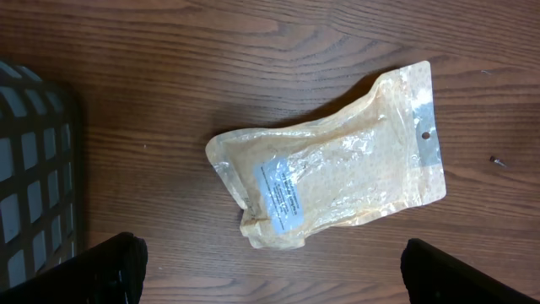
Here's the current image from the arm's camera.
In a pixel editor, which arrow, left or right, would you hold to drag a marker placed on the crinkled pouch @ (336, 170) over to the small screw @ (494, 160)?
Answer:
Right
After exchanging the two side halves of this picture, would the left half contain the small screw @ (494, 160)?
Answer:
Yes
